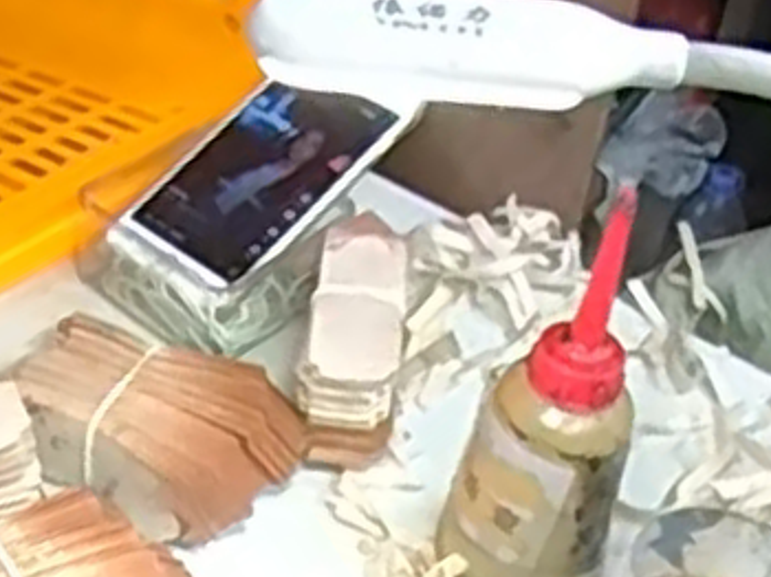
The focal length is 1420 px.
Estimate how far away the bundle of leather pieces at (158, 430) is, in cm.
59.4
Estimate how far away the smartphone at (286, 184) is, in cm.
68.0
